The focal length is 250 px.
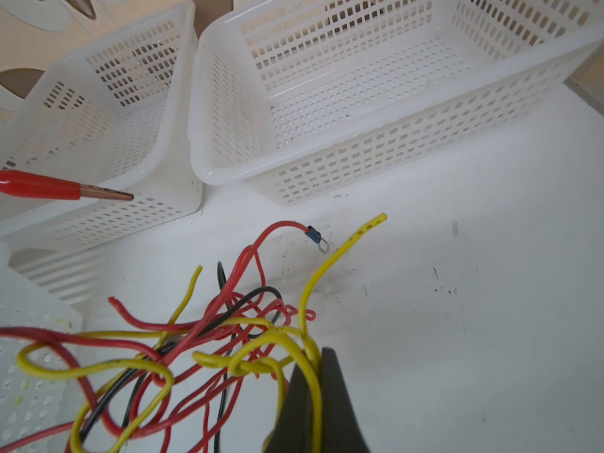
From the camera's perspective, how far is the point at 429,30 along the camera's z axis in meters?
0.336

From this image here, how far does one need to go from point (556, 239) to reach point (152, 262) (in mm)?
399

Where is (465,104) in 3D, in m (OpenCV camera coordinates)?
(0.127, -0.088, 0.187)

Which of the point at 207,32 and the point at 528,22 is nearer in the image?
the point at 528,22

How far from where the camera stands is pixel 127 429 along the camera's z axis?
0.409ft

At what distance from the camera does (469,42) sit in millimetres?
300

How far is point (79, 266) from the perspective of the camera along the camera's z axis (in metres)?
0.347

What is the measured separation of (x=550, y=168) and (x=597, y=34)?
104 millimetres

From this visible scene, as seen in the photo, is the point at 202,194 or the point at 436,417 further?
the point at 202,194

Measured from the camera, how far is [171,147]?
232 mm

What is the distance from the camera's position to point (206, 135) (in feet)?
0.711

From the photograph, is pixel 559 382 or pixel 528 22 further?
pixel 528 22

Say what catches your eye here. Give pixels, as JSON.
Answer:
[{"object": "yellow strand", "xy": [311, 352]}]

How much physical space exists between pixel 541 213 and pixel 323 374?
238 millimetres

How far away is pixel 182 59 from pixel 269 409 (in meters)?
0.347

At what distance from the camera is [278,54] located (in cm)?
34.5

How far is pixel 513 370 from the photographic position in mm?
167

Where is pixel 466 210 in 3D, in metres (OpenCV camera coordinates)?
(0.152, -0.014, 0.224)
